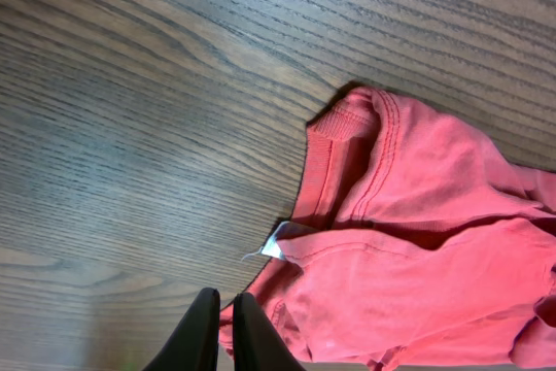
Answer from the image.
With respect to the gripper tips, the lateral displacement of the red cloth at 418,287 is 14.9 centimetres right.
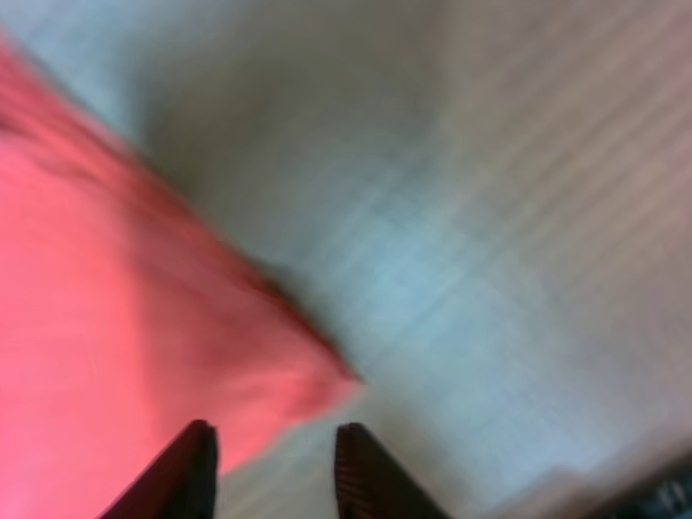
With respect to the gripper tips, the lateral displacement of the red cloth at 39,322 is 7.5 centimetres left.
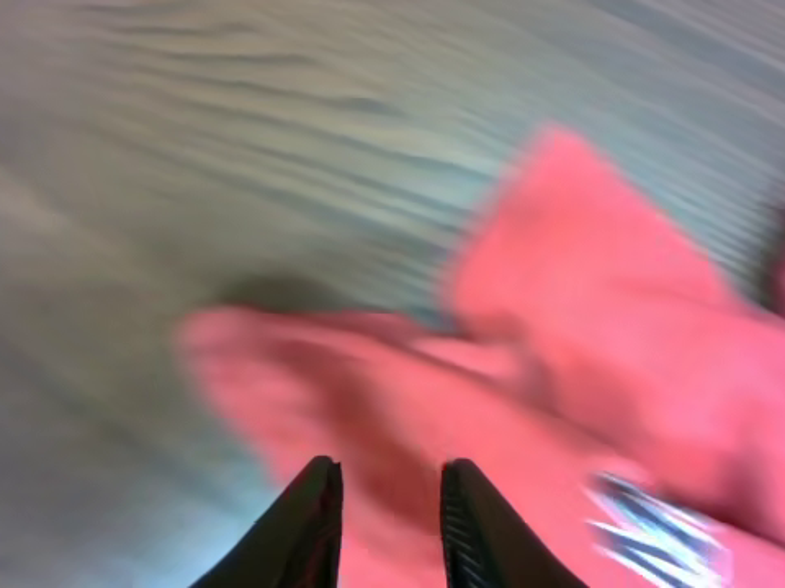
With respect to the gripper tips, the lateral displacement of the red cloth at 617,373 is 9.8 centimetres right.
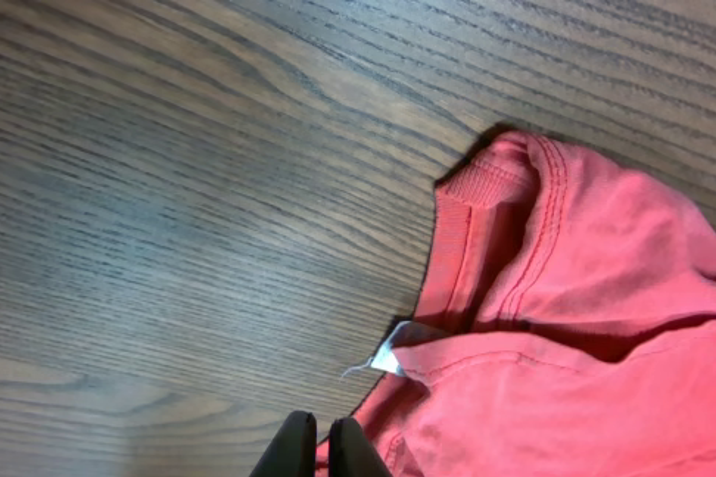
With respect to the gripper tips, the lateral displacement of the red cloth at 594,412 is 15.4 centimetres right.
